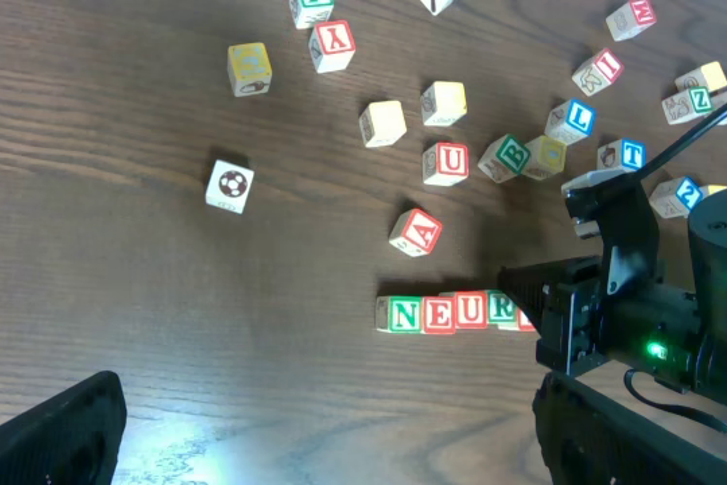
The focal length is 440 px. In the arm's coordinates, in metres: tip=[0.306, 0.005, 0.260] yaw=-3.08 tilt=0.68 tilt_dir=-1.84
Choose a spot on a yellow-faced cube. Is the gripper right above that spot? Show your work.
Yellow-faced cube: pixel (381, 120)
Spot straight below the gripper: (238, 342)
Offset right in the image ~ 0.110 m
Offset up in the image ~ 0.190 m
Image right, in the arm's axes = (cos(yaw), sin(yaw)) = (cos(-3.08), sin(-3.08)) = (-0.998, -0.062)
Image up, in the arm's axes = (-sin(yaw), cos(yaw)) = (0.062, -0.998)
Move = offset right * image right + offset up * image up = 0.110 * (-0.998, -0.062) + 0.190 * (0.062, -0.998) = (-0.098, -0.196) m
Target = tip + move = (0.306, 0.005) + (-0.098, -0.196) = (0.208, -0.191) m
Length of the move = sqrt((-0.098)**2 + (-0.196)**2) = 0.219 m
Lined up (within 0.02 m)? 0.219 >= 0.02, so no
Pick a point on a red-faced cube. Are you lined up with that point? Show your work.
Red-faced cube: pixel (447, 155)
Spot straight below the gripper: (238, 342)
Offset right in the image ~ 0.174 m
Offset up in the image ~ 0.166 m
Image right, in the arm's axes = (cos(yaw), sin(yaw)) = (cos(-3.08), sin(-3.08)) = (-0.998, -0.062)
Image up, in the arm's axes = (-sin(yaw), cos(yaw)) = (0.062, -0.998)
Move = offset right * image right + offset up * image up = 0.174 * (-0.998, -0.062) + 0.166 * (0.062, -0.998) = (-0.163, -0.176) m
Target = tip + move = (0.306, 0.005) + (-0.163, -0.176) = (0.143, -0.171) m
Length of the move = sqrt((-0.163)**2 + (-0.176)**2) = 0.240 m
Lined up (within 0.02 m)? 0.240 >= 0.02, so no
